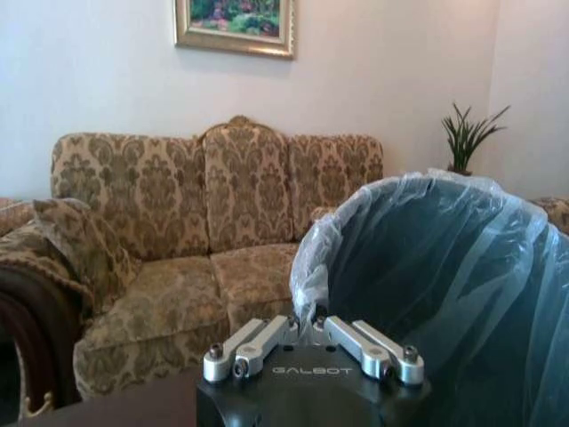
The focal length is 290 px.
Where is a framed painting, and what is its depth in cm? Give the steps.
Location: (255, 27)
Edges: (176, 29), (293, 29)
Span in pixels = 293 - 176 = 117 px
Real span ≈ 78.6 cm
Distance from the camera = focal length · real span / span in pixels = 290 · 78.6 / 117 = 194.8 cm
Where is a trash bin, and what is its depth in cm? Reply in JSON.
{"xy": [453, 266], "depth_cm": 25.1}
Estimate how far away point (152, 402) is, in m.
0.67
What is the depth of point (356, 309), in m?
0.26
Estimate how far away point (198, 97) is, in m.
1.90
